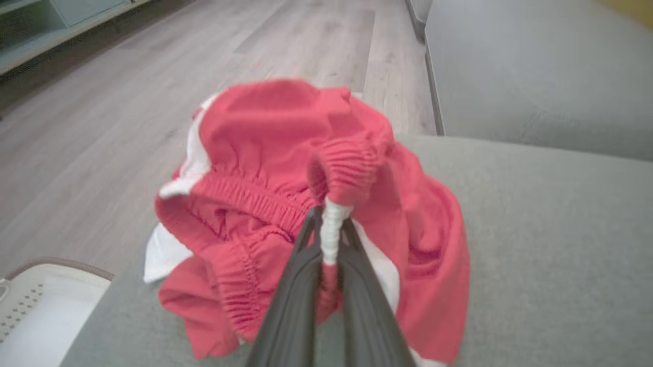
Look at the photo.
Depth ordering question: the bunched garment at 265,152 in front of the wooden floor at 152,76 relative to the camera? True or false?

true

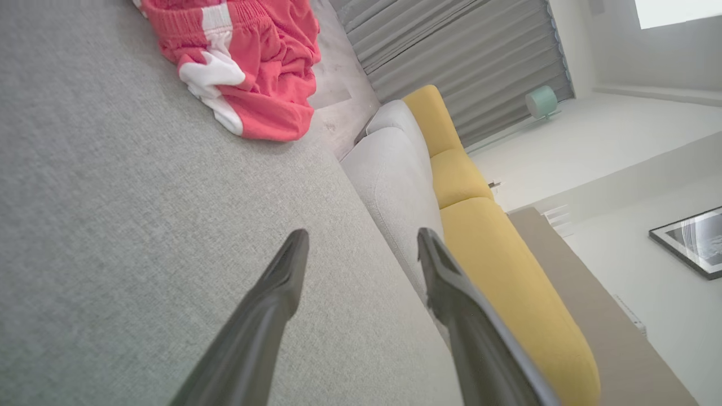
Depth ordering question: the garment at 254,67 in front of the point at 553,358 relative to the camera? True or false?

true

